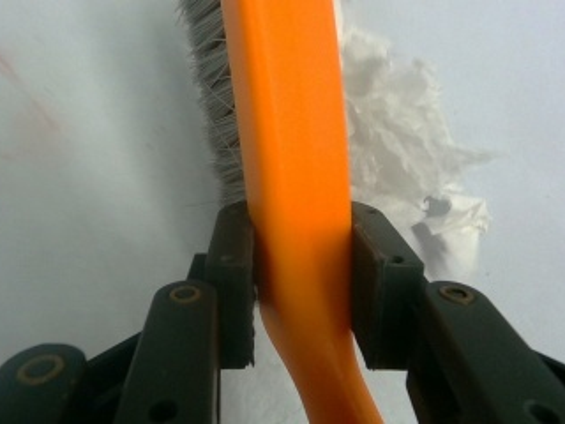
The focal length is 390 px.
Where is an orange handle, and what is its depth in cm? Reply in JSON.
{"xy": [283, 48], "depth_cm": 8.0}
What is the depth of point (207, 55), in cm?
11.2
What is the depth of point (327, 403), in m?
0.092
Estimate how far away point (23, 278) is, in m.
0.151
